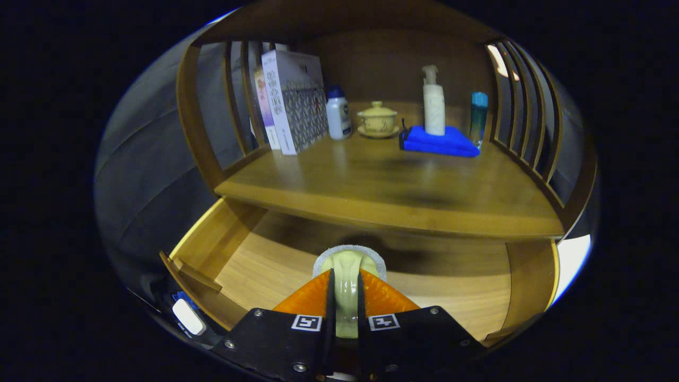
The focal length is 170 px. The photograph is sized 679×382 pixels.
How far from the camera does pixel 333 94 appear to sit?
10.98 inches

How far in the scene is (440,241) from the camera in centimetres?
23.3

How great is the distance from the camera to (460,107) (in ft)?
0.97

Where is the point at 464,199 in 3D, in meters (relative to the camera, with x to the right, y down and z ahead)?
(0.130, 0.002, 0.157)

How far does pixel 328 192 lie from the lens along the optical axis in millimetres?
195

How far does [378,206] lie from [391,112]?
0.24m

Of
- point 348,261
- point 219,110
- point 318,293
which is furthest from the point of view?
point 219,110

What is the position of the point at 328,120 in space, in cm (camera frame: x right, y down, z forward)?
(-3.2, -17.5, 31.0)

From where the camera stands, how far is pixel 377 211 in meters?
0.16

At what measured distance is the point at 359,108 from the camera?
1.295 ft

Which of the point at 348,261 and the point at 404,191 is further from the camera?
the point at 404,191

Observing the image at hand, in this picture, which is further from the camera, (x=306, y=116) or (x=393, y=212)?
(x=306, y=116)

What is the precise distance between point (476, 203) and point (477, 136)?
9.01 inches

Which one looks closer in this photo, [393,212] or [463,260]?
[393,212]

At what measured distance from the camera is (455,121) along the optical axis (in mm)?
327

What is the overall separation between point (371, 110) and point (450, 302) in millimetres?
390

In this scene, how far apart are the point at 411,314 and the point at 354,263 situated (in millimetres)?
82

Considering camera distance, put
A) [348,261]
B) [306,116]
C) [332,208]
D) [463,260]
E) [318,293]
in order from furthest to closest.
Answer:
1. [306,116]
2. [463,260]
3. [332,208]
4. [348,261]
5. [318,293]

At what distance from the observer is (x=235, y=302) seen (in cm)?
16.9

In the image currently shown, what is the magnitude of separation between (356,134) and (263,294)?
39.6 centimetres

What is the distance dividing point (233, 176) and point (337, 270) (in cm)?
26.9

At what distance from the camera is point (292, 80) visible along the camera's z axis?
23.3cm

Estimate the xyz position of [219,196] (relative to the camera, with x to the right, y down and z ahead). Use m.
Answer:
(-0.219, -0.003, 0.247)
